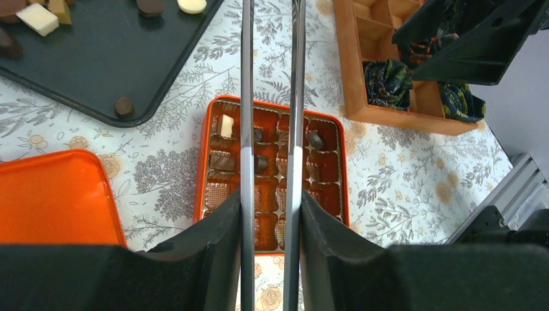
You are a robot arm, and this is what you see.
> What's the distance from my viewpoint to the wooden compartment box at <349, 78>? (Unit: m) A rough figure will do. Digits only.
0.47
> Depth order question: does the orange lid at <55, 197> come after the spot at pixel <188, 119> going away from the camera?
No
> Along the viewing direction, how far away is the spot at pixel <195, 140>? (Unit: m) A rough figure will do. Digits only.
0.36
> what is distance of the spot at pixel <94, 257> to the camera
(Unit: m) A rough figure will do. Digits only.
0.03
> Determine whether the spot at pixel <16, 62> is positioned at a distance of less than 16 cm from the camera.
No
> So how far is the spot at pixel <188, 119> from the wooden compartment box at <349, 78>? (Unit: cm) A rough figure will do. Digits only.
27
